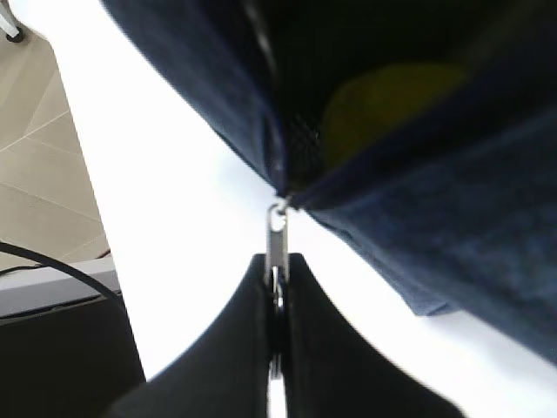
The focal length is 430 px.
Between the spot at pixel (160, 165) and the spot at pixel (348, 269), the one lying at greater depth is the spot at pixel (160, 165).
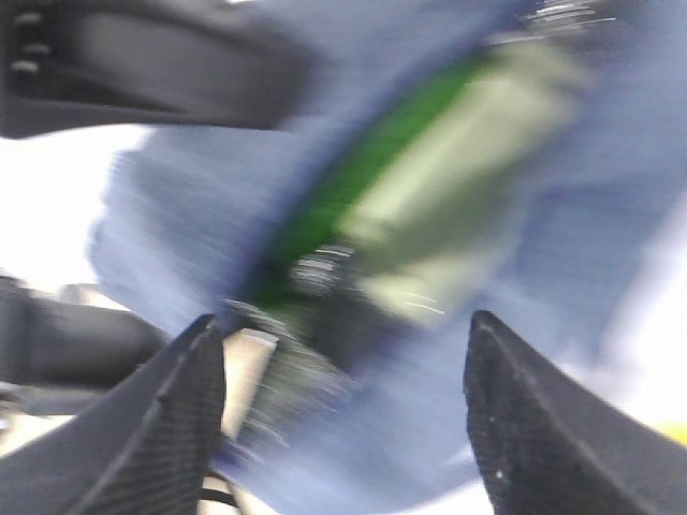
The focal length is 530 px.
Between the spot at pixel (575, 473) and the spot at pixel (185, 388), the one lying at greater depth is the spot at pixel (185, 388).
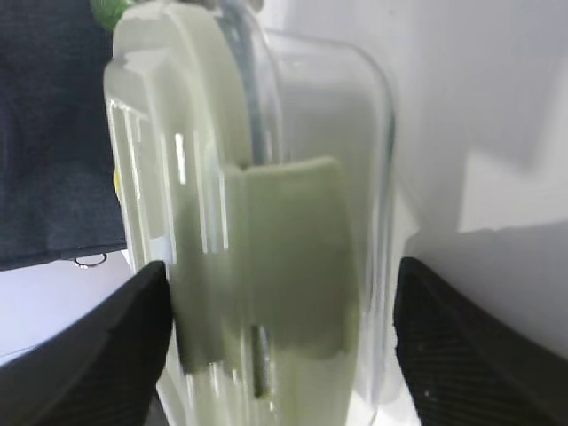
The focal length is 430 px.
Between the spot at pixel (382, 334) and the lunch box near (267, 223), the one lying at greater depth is the spot at pixel (382, 334).
